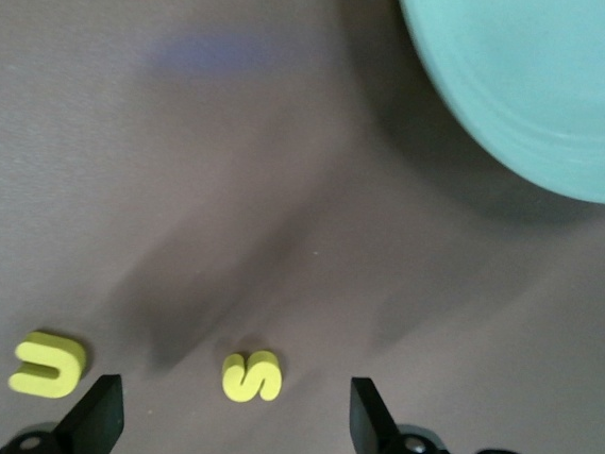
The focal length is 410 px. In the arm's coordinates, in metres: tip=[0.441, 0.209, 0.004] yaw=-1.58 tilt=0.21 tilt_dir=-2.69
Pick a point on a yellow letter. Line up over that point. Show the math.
Yellow letter: at (241, 383)
Spot straight below the gripper: (239, 379)
Gap right in the picture ≈ 0.001 m
Gap up in the picture ≈ -0.002 m
Picture right, in the arm's axes = (cos(yaw), sin(yaw)) = (cos(-1.58), sin(-1.58)) = (-0.009, -1.000)
Picture up, in the arm's axes = (-sin(yaw), cos(yaw)) = (1.000, -0.009)
Move = gap right * picture right + gap up * picture up = 0.001 * (-0.009, -1.000) + (-0.002) * (1.000, -0.009) = (-0.002, -0.001) m
New position = tip + move = (0.441, 0.209) + (-0.002, -0.001) = (0.439, 0.208) m
Length of the move = sqrt((-0.002)^2 + (-0.001)^2) = 0.002 m
Already lined up (within 0.02 m)? 0.002 < 0.02, so yes
